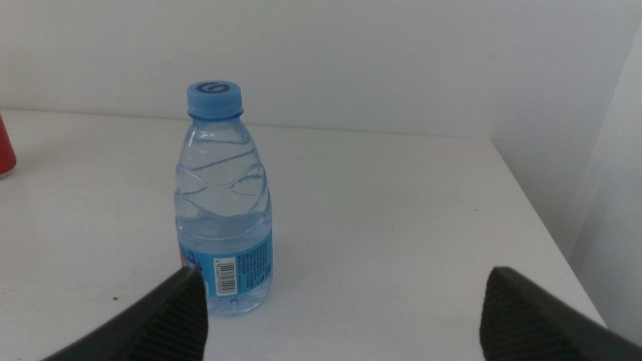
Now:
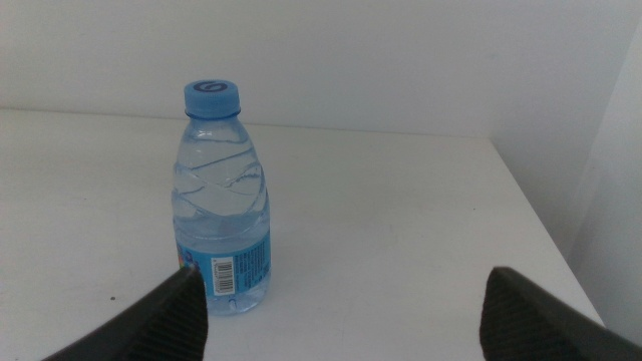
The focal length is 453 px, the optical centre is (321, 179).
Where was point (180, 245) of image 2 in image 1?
[182, 245]
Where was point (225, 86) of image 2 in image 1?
[227, 87]
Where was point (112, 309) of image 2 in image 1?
[114, 309]
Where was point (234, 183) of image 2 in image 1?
[236, 183]
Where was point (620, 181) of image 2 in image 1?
[621, 181]
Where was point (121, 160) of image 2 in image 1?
[123, 161]
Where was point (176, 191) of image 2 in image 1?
[178, 191]
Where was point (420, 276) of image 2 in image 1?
[422, 276]
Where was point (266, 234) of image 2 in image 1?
[268, 234]
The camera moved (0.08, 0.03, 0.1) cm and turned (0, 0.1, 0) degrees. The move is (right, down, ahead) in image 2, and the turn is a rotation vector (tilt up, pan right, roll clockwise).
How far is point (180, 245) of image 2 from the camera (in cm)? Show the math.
Match in image 1: (182, 245)
Lens distortion: small
With the camera's turn undone = (182, 245) rotated by (0, -0.1, 0) degrees = (181, 245)
Parallax in x = 181 - 180 = 1 px, too small to triangulate
Depth: about 30.7 cm
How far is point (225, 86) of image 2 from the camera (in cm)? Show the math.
Match in image 1: (227, 87)
Lens distortion: small
With the camera's turn undone = (227, 87) rotated by (0, -0.1, 0) degrees = (226, 87)
Parallax in x = 226 - 225 = 1 px, too small to triangulate
Depth: about 26.9 cm
